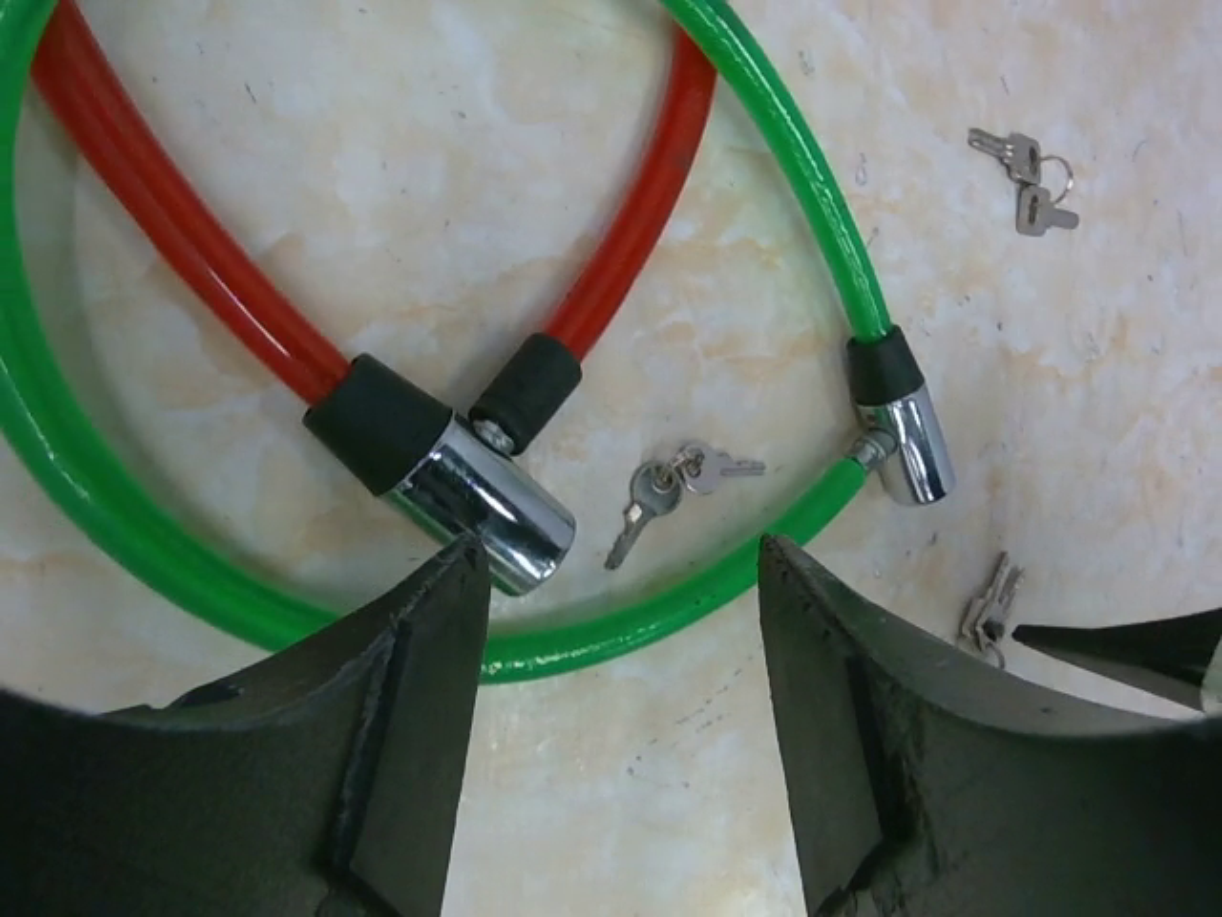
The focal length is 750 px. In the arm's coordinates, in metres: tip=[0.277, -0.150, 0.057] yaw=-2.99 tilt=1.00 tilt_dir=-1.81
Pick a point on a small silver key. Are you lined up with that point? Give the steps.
Small silver key: at (1016, 151)
Going straight down, the gripper lands at: (575, 546)
Offset right in the picture ≈ 0.197 m
Offset up in the picture ≈ 0.141 m
Picture right, in the arm's axes = (cos(yaw), sin(yaw)) = (cos(-2.99), sin(-2.99)) = (-0.989, -0.151)
Picture up, in the arm's axes = (-sin(yaw), cos(yaw)) = (0.151, -0.989)
Move = offset right · picture right + offset up · picture up = 0.197 · (-0.989, -0.151) + 0.141 · (0.151, -0.989) = (-0.174, -0.169) m
Goal = tip + move = (0.277, -0.150) + (-0.174, -0.169) = (0.103, -0.319) m
Distance to move = √((-0.174)² + (-0.169)²) = 0.243 m
Lined up (within 0.02 m)? 0.243 ≥ 0.02, so no
